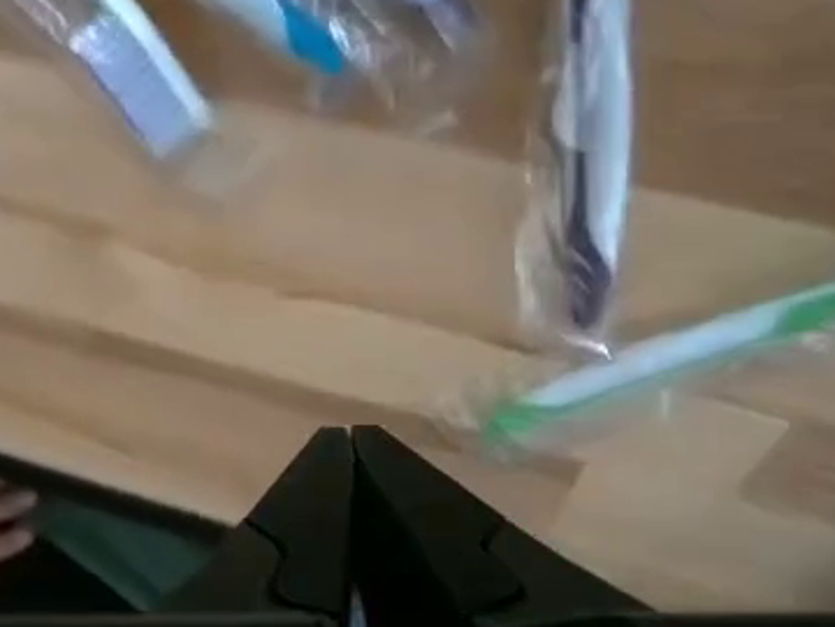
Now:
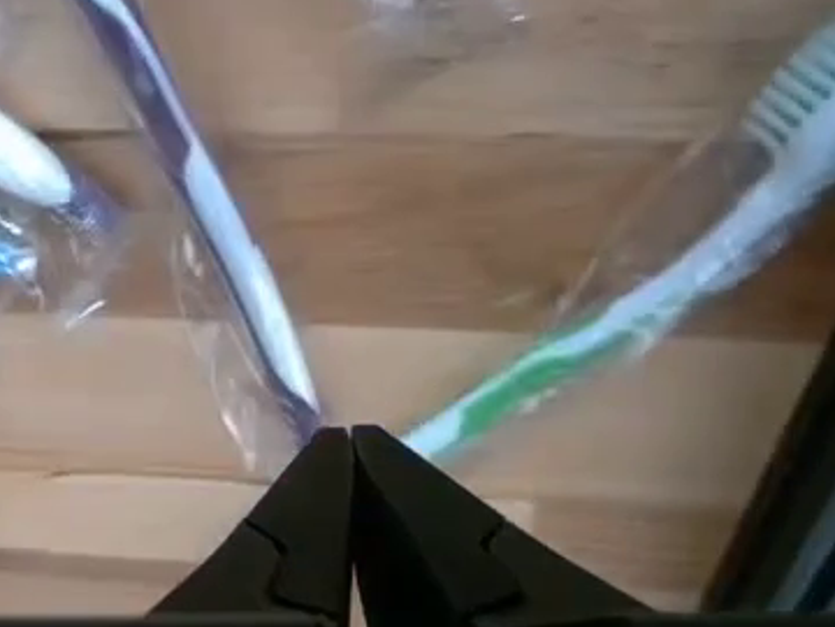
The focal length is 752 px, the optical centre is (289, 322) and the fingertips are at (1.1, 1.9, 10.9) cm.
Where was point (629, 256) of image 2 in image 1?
out of view
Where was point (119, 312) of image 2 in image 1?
[446, 133]
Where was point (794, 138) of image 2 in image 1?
out of view
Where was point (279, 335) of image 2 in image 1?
[609, 188]
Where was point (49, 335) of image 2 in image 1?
[353, 148]
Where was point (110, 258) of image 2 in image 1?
[455, 73]
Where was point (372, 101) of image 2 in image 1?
out of view
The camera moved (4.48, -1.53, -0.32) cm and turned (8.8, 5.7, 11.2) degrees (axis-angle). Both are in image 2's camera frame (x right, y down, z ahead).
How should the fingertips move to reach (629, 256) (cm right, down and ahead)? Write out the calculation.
In image 1: out of view, so can't triangulate
Depth by eye ≈ 13.9 cm
Right of the camera = (x - centre x) * depth / focal length = (629 - 289) * 13.9 / 752 = 6.3 cm
Down from the camera = (y - centre y) * depth / focal length = (256 - 322) * 13.9 / 752 = -1.2 cm
From the fingertips = (right, down, depth) - fingertips = (6.3, -1.2, 13.9) - (1.1, 1.9, 10.9) = (5.2, -3.1, 3.0) cm
Between the fingers? no
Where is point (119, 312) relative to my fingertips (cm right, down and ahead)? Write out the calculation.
In image 1: (446, 133)
Lens distortion: small
With the camera's turn undone = (446, 133) rotated by (-8.8, -5.7, -11.2) degrees = (339, 235)
Shift in x = 339 - 119 = 220 px
Pixels from centre = 339 - 289 = 50 px
Depth = (focal length * move right - pixels from centre * move ahead) / shift = (752 * 4.48 - 50 * (-0.32)) / 220 = (3368.96 - (-16)) / 220 = 3384.96 / 220 = 15.4 cm
Right of the camera = (x - centre x) * depth / focal length = (119 - 289) * 15.4 / 752 = -3.5 cm
Down from the camera = (y - centre y) * depth / focal length = (312 - 322) * 15.4 / 752 = -0.2 cm
From the fingertips = (right, down, depth) - fingertips = (-3.5, -0.2, 15.4) - (1.1, 1.9, 10.9) = (-4.6, -2.1, 4.5) cm
Between the fingers? no
